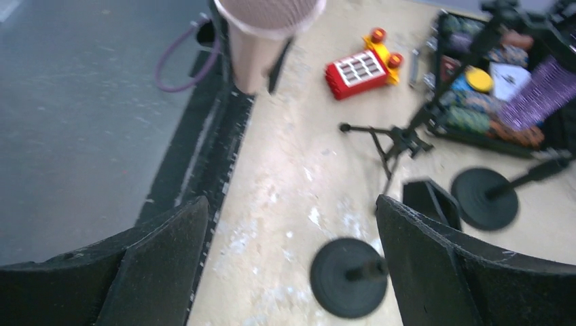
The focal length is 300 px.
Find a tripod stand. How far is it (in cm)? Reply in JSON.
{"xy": [532, 23], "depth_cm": 23.6}
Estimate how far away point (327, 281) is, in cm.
40.4
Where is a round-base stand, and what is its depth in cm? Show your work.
Location: (488, 214)
Edge pixels: (473, 168), (499, 229)
Apparent size = √((499 - 473)² + (229 - 168)²) = 66 px
Real size ≈ 10.2 cm
Distance from the camera = focal length × real size / apparent size = 300 × 10.2 / 66 = 46.4 cm
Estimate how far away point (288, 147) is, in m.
0.50
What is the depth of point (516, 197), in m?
0.47
